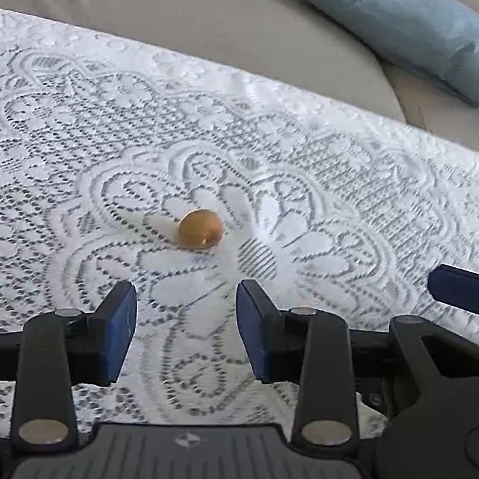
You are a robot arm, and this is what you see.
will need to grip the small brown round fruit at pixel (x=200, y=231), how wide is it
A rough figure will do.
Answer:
3 cm.
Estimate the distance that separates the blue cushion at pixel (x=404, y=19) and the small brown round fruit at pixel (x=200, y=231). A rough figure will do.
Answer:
61 cm.
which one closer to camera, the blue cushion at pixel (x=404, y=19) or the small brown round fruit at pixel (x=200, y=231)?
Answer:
The small brown round fruit.
